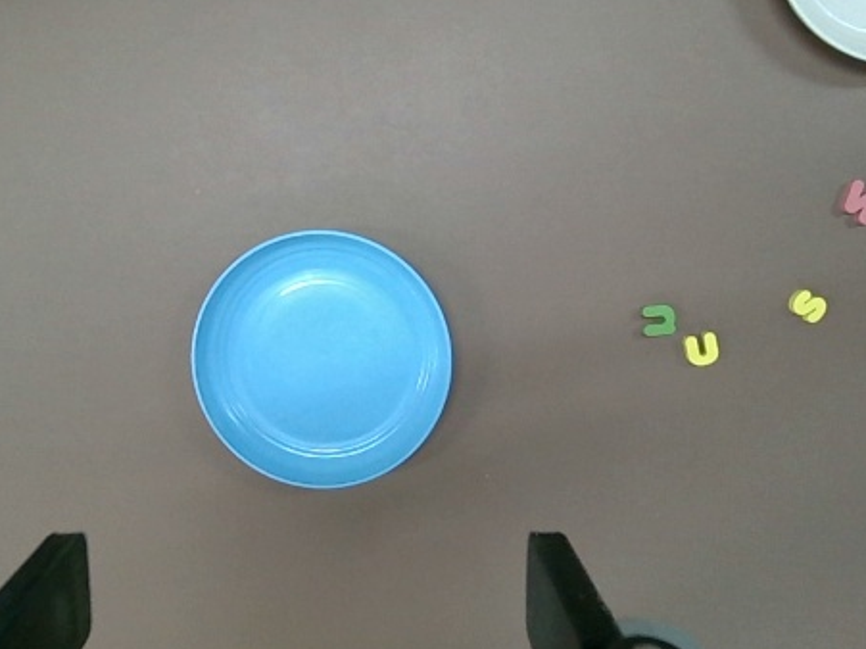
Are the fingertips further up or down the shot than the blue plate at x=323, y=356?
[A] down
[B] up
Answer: A
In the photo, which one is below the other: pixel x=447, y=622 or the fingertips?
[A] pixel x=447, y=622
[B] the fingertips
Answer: A
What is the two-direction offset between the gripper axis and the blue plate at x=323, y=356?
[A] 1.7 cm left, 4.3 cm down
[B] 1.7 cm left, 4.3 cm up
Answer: A
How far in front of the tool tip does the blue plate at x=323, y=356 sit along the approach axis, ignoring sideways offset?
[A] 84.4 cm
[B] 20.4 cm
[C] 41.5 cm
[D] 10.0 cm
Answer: C
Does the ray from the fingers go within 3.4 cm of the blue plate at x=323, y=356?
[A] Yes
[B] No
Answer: B
